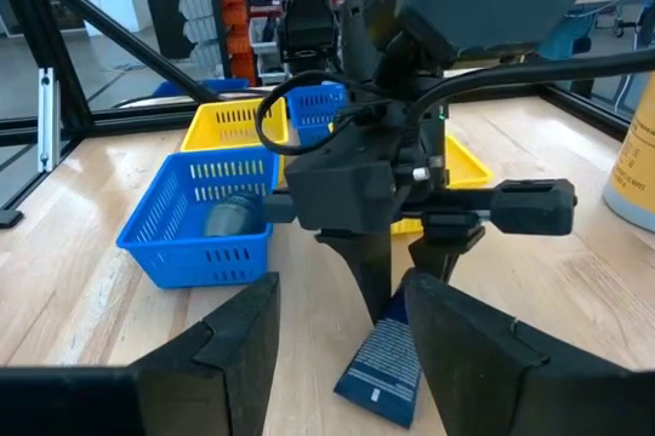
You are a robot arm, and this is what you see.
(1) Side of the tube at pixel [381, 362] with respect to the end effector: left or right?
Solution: Right, I think.
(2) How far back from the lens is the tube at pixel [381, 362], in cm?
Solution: It's 23.3 cm away.
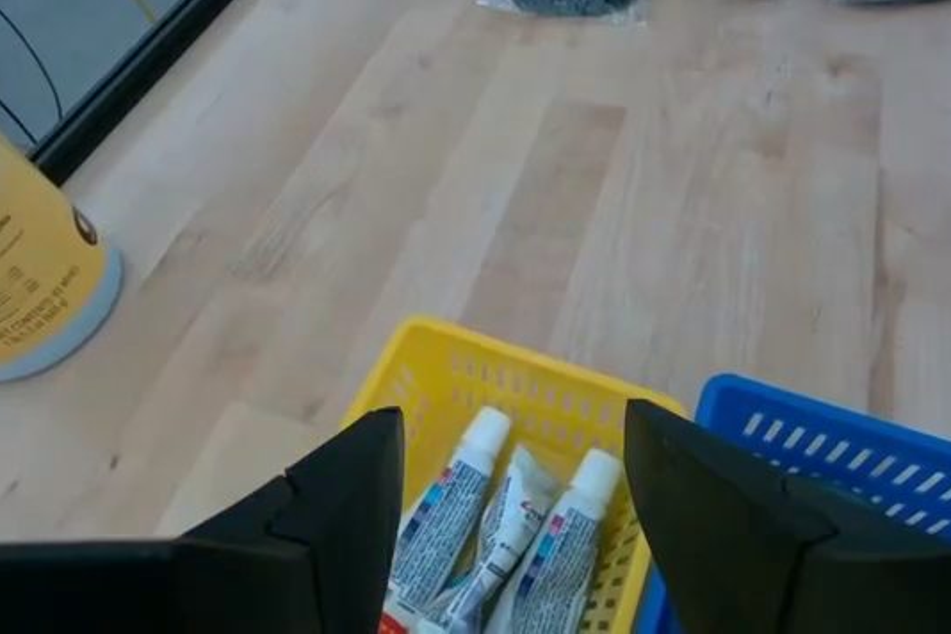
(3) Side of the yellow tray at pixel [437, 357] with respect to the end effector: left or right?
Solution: Left, I think.
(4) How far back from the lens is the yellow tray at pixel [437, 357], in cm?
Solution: It's 24.4 cm away.
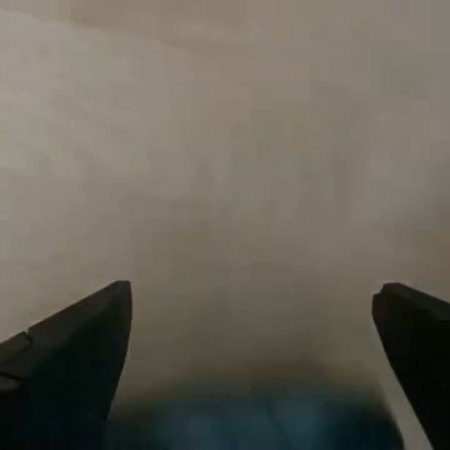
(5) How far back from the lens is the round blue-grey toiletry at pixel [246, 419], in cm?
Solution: It's 13.0 cm away.
